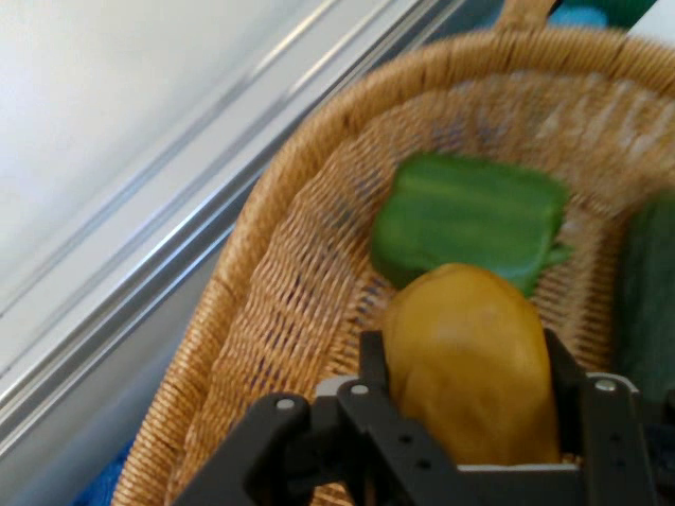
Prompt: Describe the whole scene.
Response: A black gripper holds a smooth yellow-orange object over a woven wicker basket. In the basket are a green bell pepper and, at the right edge, a dark green item that looks like a cucumber. A pale surface with shiny metallic edging runs diagonally along the left side.

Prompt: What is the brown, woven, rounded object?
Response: A wicker basket

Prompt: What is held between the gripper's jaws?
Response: A smooth, rounded yellow-orange object

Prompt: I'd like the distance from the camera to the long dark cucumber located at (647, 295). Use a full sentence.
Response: The long dark cucumber located at (647, 295) has a depth from the camera of 11 inches.

